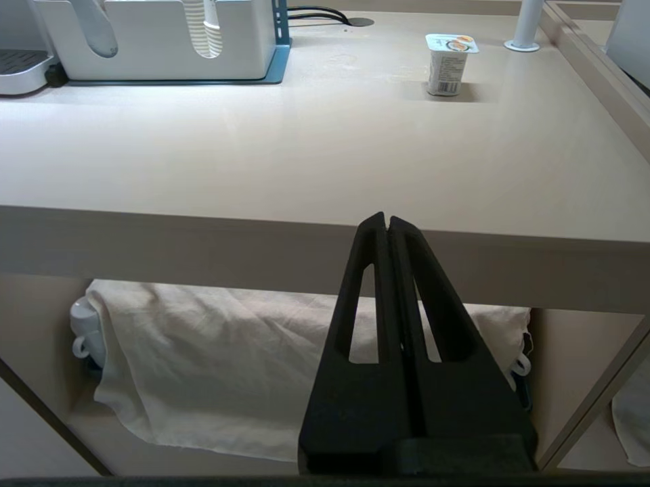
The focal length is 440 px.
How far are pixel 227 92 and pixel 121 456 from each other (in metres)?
0.718

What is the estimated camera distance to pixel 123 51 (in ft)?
1.985

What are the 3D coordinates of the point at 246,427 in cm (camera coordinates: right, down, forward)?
(-13.3, 31.4, 75.9)

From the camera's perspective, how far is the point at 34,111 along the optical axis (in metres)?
0.573

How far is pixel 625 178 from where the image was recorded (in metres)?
0.429

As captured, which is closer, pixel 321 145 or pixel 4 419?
pixel 321 145

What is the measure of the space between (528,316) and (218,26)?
0.615m

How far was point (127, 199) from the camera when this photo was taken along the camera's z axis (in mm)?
424

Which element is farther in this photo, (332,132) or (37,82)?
(37,82)

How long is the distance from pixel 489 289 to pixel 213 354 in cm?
50.0

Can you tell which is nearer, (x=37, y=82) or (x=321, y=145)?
(x=321, y=145)

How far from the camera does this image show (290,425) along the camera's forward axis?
0.752 meters

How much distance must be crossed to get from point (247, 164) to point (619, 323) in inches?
17.44

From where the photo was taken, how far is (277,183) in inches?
17.23

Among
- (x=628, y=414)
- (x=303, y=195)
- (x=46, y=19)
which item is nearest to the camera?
(x=303, y=195)

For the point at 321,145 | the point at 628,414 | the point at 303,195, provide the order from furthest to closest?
the point at 628,414, the point at 321,145, the point at 303,195

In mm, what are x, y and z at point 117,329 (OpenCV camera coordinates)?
(-342, 143, 748)

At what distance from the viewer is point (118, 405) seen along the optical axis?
78.7cm

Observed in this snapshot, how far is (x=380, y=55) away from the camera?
702 millimetres

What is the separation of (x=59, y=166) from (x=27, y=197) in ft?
0.183

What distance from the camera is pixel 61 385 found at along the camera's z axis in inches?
30.46

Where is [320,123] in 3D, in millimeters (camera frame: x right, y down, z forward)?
(-5, -142, 531)

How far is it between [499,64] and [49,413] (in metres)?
0.913
